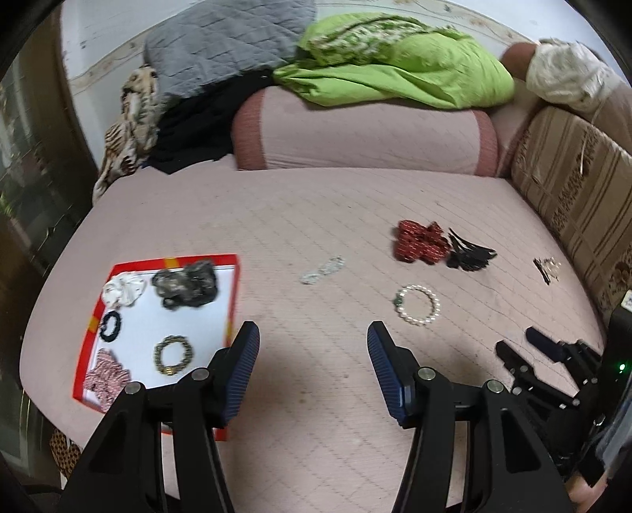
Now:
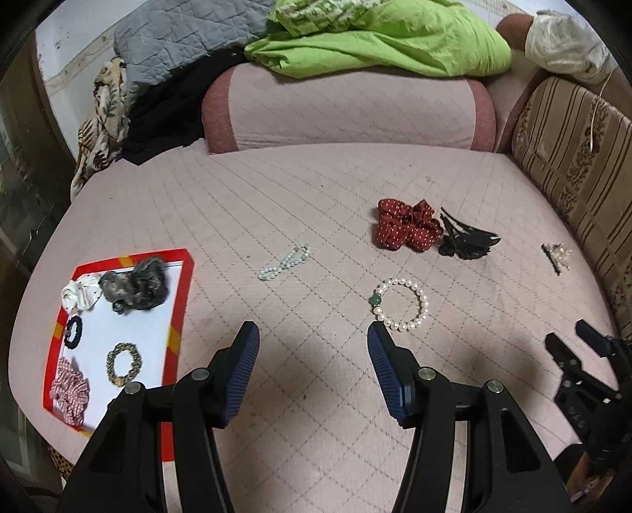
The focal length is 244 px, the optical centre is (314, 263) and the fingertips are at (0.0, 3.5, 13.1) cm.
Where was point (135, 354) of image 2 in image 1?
[186, 345]
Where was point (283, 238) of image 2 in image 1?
[319, 249]
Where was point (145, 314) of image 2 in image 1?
[195, 310]
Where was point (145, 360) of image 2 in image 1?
[199, 351]
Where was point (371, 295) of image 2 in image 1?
[394, 297]
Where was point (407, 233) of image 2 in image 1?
[422, 249]
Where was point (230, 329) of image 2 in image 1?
[279, 324]
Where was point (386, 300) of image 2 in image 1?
[406, 301]
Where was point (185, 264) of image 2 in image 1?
[236, 268]
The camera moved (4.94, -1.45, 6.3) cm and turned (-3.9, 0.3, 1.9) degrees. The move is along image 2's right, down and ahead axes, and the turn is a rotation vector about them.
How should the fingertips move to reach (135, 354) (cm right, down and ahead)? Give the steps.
Match in image 1: (186, 345)
Lens distortion: too large to triangulate
Estimated depth ~ 22.1 cm
Right of the camera ~ -21.7 cm
Down from the camera ~ 11.0 cm
Offset = (right, down, depth) - fingertips = (-21.7, 11.0, 22.1) - (0.0, 3.5, 13.1) = (-21.7, 7.5, 9.0) cm
If I closed now, would that point be between the fingertips? no
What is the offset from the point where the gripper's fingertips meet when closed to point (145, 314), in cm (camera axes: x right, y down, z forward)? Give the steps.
Match in image 1: (195, 310)
Lens distortion: too large to triangulate
Estimated depth ~ 25.9 cm
Right of the camera ~ -22.1 cm
Down from the camera ~ 6.6 cm
Offset = (right, down, depth) - fingertips = (-22.1, 6.6, 25.9) - (0.0, 3.5, 13.1) = (-22.1, 3.1, 12.8) cm
If I closed now, would that point be between the fingertips? no
